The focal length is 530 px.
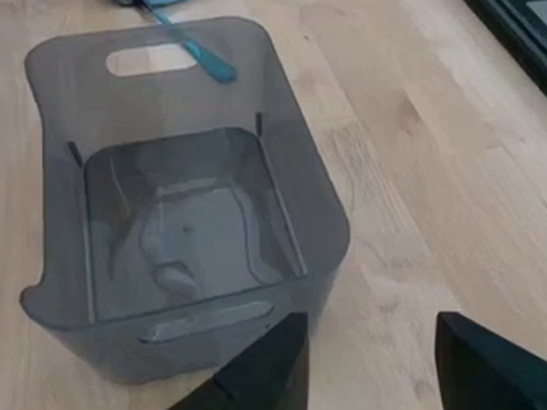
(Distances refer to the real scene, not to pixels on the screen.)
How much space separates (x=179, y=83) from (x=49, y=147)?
3.63 inches

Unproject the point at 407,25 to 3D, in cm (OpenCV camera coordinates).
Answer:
(12.2, -16.2, 47.8)

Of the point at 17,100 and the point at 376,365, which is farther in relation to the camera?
the point at 17,100

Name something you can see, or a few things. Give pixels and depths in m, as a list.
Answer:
- grey bin (171, 225): 0.336 m

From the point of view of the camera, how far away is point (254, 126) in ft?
1.245

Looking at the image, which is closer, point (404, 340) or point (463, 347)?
point (463, 347)

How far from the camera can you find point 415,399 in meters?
0.263

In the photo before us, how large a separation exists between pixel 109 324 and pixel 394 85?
12.05 inches

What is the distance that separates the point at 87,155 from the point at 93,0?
19.8 cm

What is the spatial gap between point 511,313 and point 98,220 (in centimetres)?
25.6

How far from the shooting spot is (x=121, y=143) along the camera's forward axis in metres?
0.378

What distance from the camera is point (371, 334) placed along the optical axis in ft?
0.942

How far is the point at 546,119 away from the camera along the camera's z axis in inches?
15.67

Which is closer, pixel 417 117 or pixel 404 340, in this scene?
pixel 404 340

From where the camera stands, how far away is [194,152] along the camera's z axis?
0.375 metres

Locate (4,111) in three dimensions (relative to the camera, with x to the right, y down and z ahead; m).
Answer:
(-0.193, -0.066, 0.403)

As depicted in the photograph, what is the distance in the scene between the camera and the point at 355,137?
38.6cm

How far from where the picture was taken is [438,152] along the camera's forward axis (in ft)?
1.238
